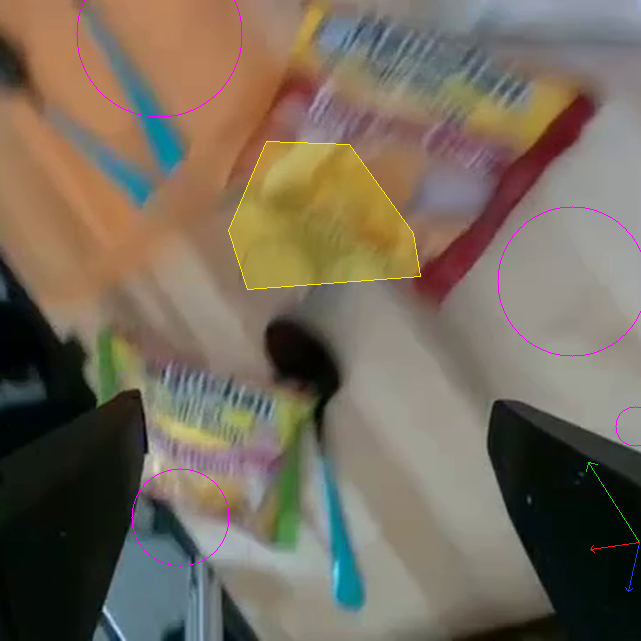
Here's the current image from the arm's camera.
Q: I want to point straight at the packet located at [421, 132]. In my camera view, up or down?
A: up
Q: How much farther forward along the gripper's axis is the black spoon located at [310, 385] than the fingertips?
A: 205 mm
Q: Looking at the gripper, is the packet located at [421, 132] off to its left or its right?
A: right
